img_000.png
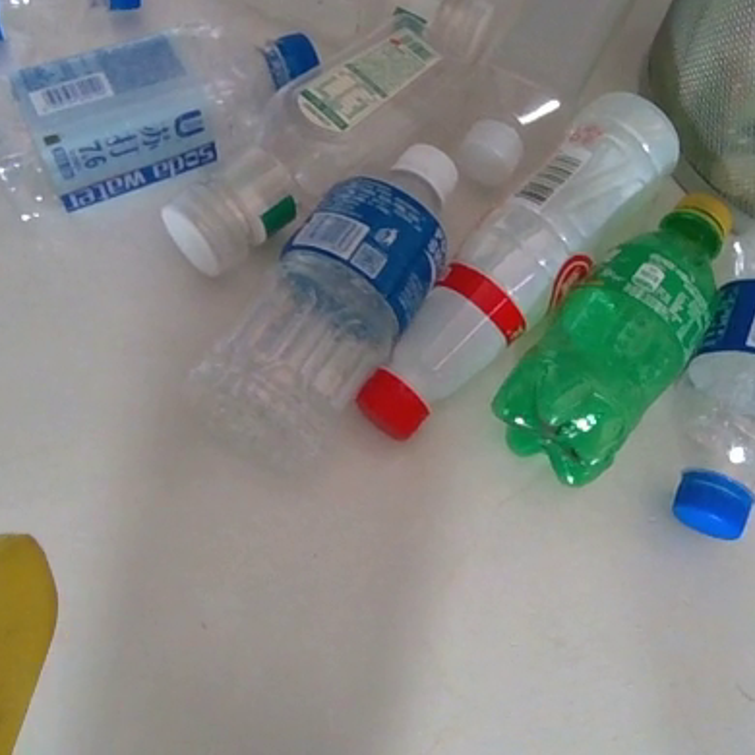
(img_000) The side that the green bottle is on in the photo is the right.
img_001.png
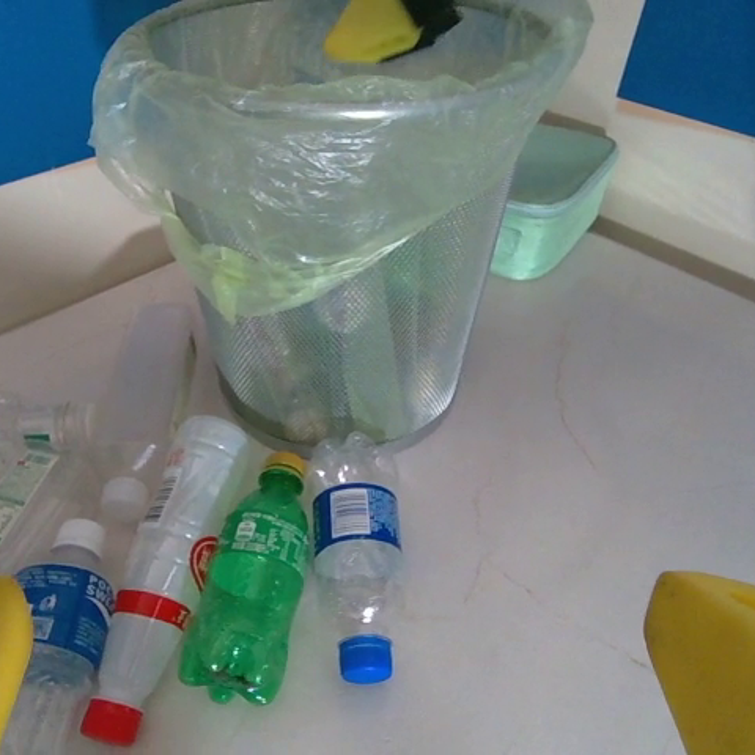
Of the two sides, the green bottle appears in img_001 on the left.
